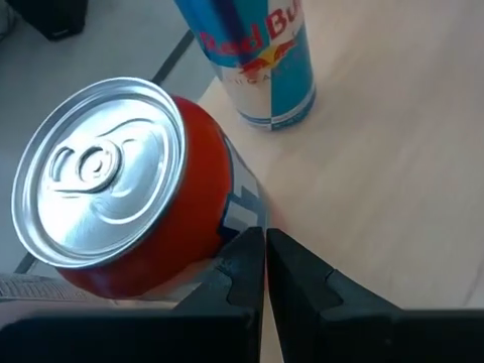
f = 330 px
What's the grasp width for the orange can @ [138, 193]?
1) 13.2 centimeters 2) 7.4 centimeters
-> 2) 7.4 centimeters
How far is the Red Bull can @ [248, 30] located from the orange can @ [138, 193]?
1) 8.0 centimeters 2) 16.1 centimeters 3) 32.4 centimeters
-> 1) 8.0 centimeters
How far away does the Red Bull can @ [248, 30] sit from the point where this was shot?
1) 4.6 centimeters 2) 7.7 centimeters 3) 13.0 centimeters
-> 3) 13.0 centimeters
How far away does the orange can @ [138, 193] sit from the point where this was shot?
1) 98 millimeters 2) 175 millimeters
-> 1) 98 millimeters
